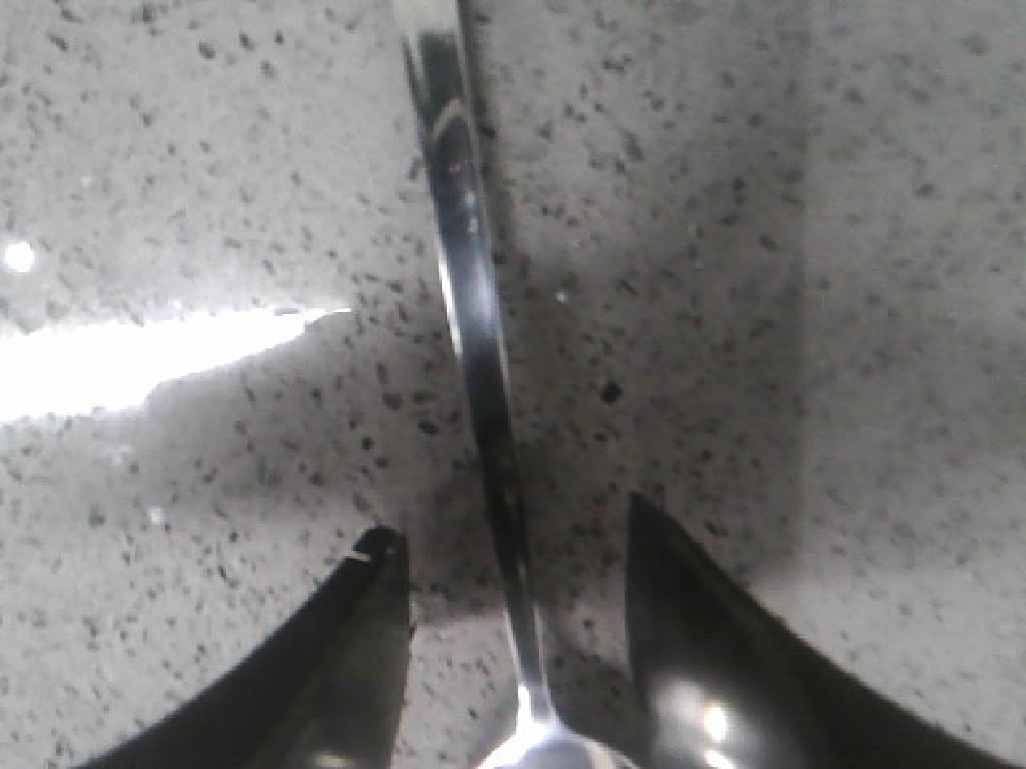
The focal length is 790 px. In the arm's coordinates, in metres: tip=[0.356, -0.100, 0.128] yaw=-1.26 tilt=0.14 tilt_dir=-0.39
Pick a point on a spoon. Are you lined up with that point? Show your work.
Spoon: at (542, 744)
Going straight down, the gripper lands at: (518, 534)
Offset right in the image ≈ 0.003 m
Offset up in the image ≈ -0.040 m
Image right, in the arm's axes = (cos(yaw), sin(yaw)) = (cos(-1.26), sin(-1.26)) = (0.306, -0.952)
Image up, in the arm's axes = (-sin(yaw), cos(yaw)) = (0.952, 0.306)
Move = offset right × image right + offset up × image up = 0.003 × (0.306, -0.952) + (-0.040) × (0.952, 0.306) = (-0.037, -0.015) m
Target = tip + move = (0.356, -0.100) + (-0.037, -0.015) = (0.319, -0.115) m
Distance to move = √((-0.037)² + (-0.015)²) = 0.040 m
Lined up (within 0.02 m)? 0.040 ≥ 0.02, so no
